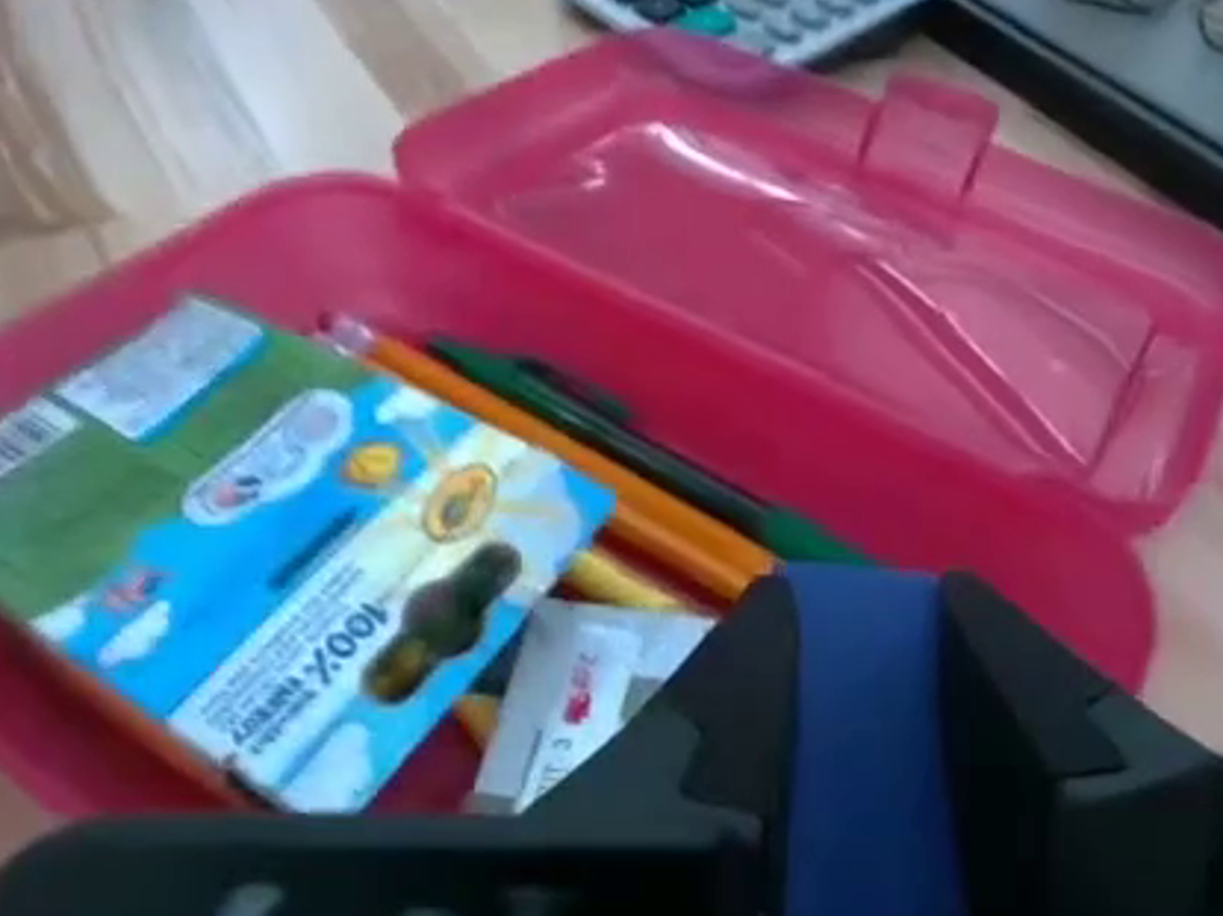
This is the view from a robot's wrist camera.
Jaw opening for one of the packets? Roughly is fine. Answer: ~7 cm
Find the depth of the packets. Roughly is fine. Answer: ~16 cm
